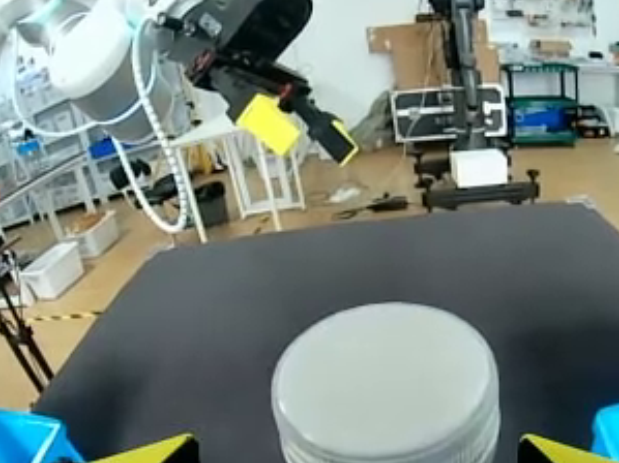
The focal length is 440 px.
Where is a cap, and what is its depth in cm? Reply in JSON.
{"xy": [386, 391], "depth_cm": 6.5}
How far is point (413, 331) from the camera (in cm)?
7.5
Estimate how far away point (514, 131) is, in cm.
357.5
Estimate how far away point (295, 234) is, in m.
0.61
